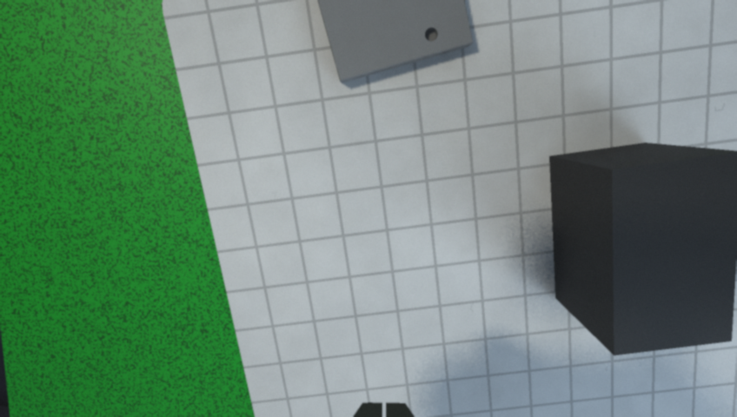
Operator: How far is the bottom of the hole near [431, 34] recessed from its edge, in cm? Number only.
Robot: 0.5
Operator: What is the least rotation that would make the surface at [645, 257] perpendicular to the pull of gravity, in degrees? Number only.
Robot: 0
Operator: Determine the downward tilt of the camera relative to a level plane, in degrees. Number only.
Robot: 77
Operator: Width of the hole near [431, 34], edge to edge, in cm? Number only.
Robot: 0.6
